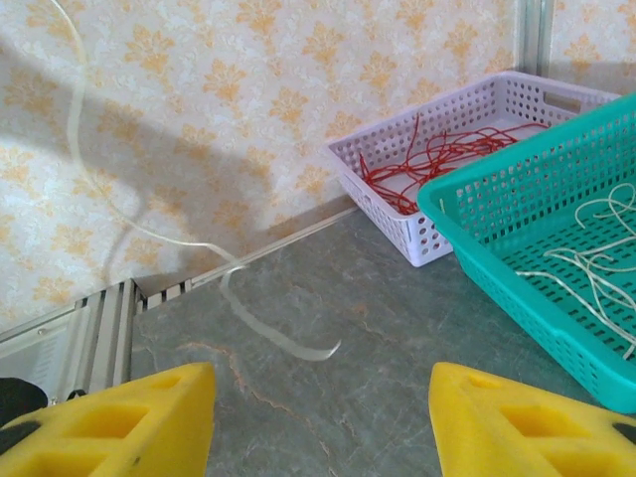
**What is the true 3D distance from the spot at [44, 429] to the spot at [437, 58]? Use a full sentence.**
The distance of the spot at [44, 429] from the spot at [437, 58] is about 64.9 cm.

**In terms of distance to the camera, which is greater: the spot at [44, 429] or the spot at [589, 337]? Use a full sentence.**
Measured from the camera, the farther of the spot at [44, 429] and the spot at [589, 337] is the spot at [589, 337].

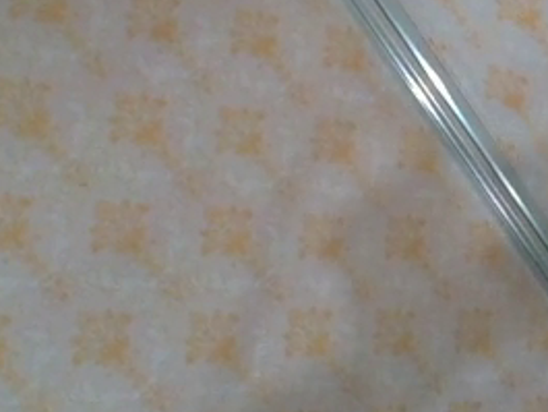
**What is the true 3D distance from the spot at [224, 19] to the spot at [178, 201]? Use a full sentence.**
The distance of the spot at [224, 19] from the spot at [178, 201] is about 17.6 cm.

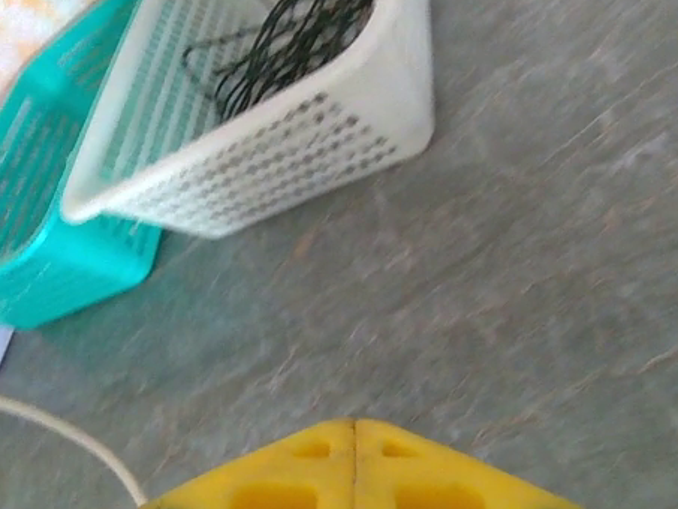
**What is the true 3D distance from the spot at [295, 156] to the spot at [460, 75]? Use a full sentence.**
The distance of the spot at [295, 156] from the spot at [460, 75] is about 12.3 cm.

